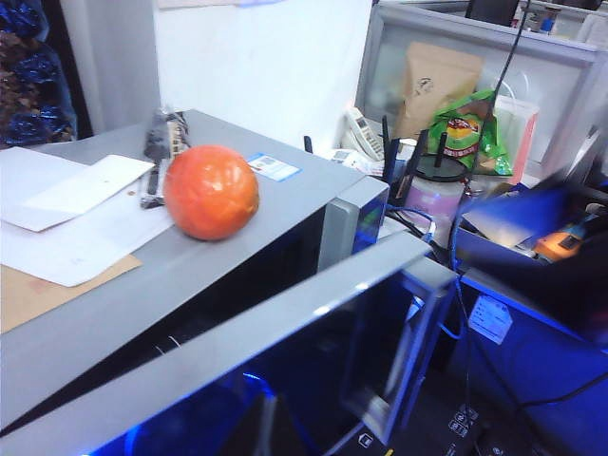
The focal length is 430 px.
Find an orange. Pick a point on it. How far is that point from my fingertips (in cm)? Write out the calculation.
Where the fingertips would meet: at (270, 401), depth ≈ 9.5 cm
Orange: at (211, 191), depth ≈ 32.2 cm
Forward = object depth - fingertip depth = 32.2 - 9.5 = 22.7 cm
Right of the fingertips ≈ -6.6 cm
Down from the fingertips ≈ -6.6 cm
Total distance = √(forward² + right² + down²) = √(22.7² + (-6.6)² + (-6.6)²) = 24.5 cm
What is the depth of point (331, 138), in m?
1.14
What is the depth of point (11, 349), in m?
0.26
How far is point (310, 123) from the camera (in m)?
1.04
